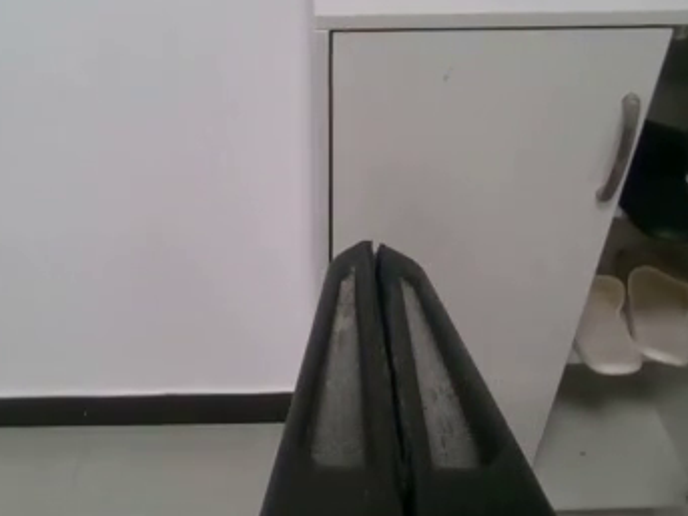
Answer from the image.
3D distance between the cabinet seen at <484, 227> and point <233, 53> (mm) = 355
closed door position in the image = Not in frame.
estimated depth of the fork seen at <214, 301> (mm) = No fork visible.
